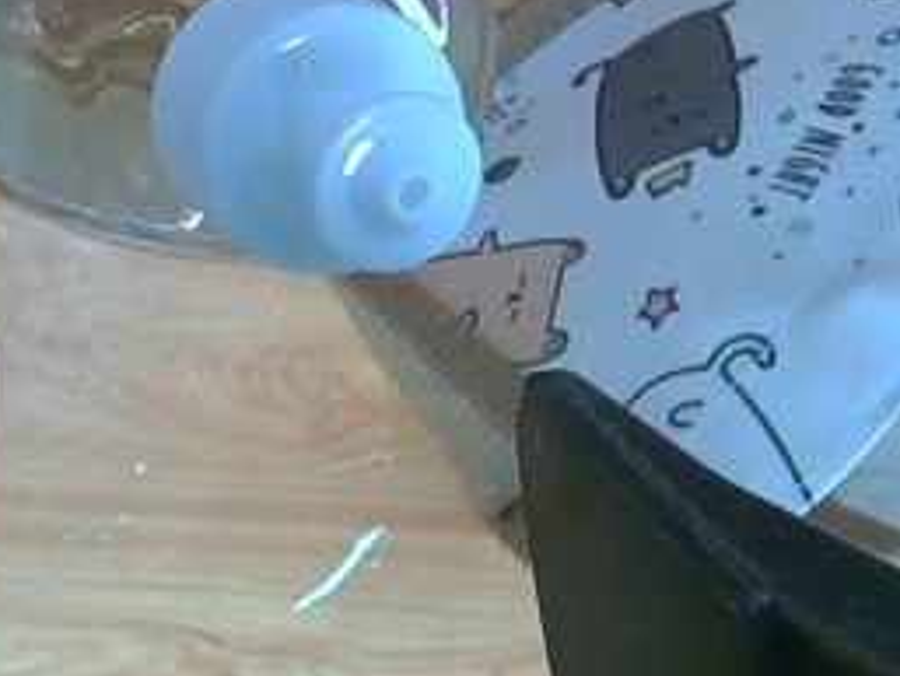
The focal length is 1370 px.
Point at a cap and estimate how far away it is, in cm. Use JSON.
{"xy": [313, 131], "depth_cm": 13.3}
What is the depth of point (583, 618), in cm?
11.8
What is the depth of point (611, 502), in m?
0.11
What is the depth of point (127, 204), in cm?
15.6
